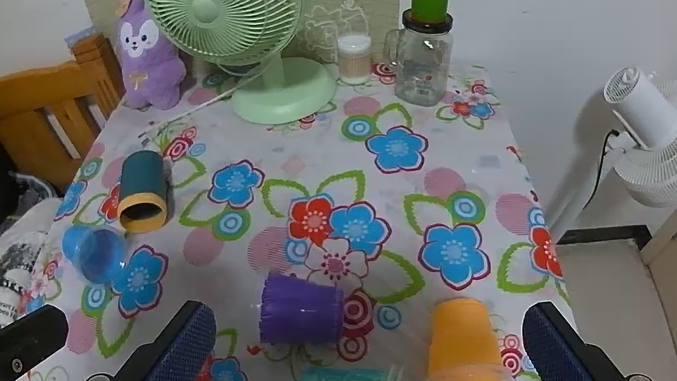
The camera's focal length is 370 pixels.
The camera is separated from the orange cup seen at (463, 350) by 275 mm.
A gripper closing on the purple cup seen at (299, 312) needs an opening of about 71 mm.
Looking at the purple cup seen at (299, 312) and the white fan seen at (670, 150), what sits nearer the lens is the purple cup.
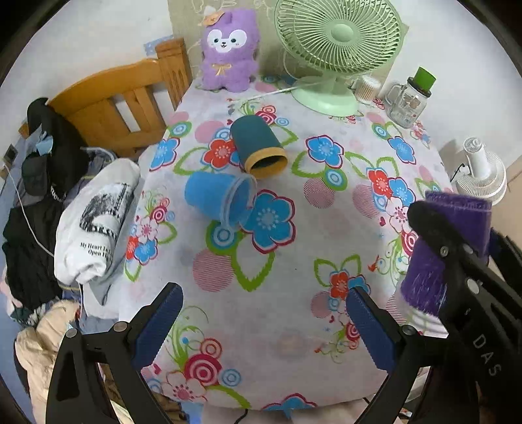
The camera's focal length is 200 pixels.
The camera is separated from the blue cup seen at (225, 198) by 223 mm.
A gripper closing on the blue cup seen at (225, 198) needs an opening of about 59 mm.
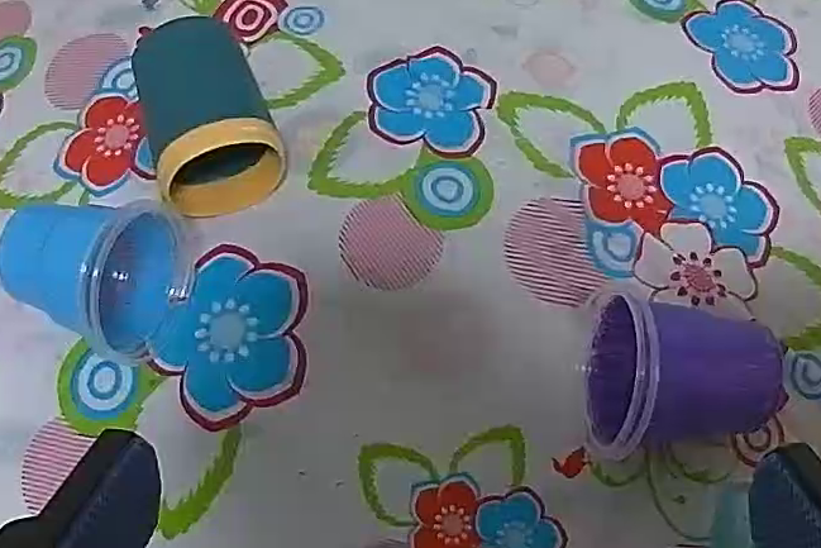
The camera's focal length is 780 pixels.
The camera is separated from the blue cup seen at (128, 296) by 373 mm.
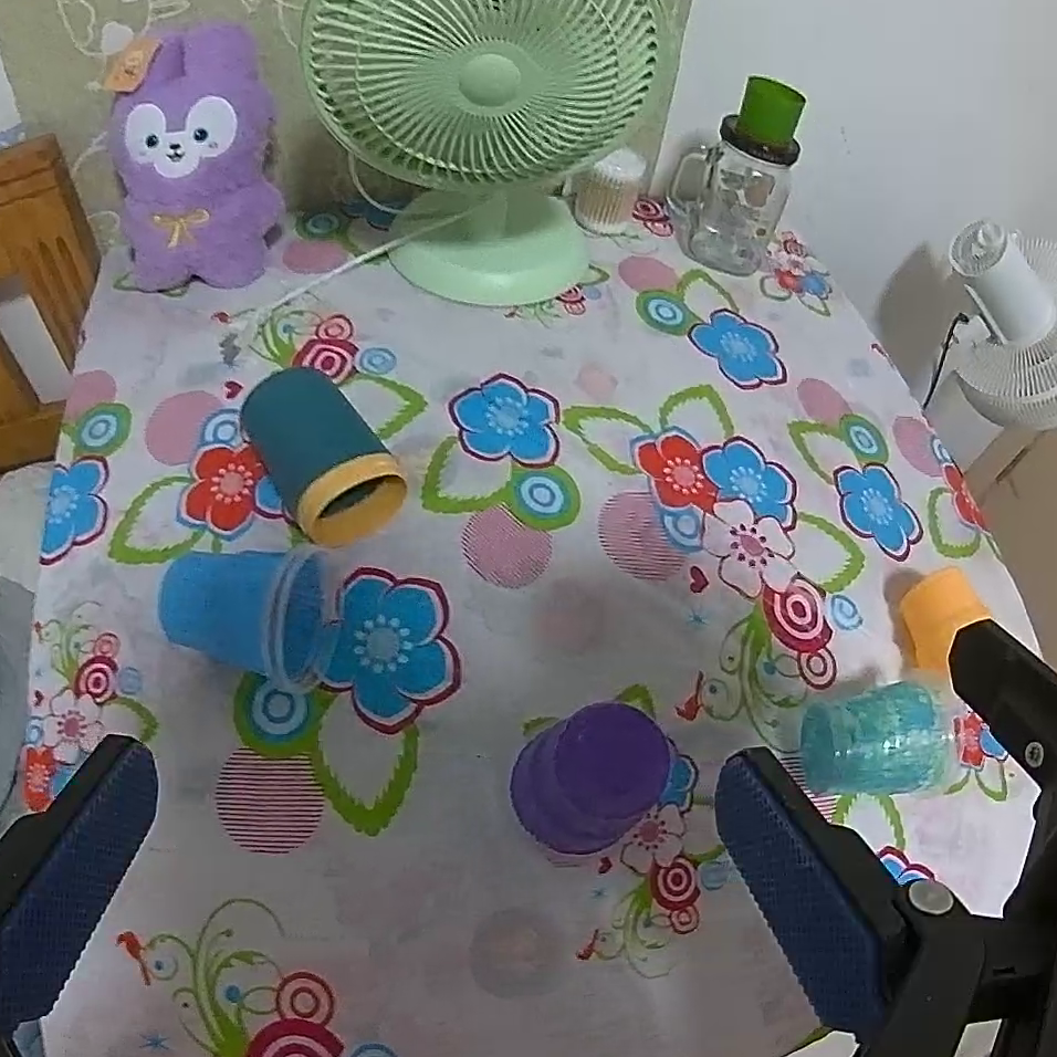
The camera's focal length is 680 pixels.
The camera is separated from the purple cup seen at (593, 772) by 266 mm.
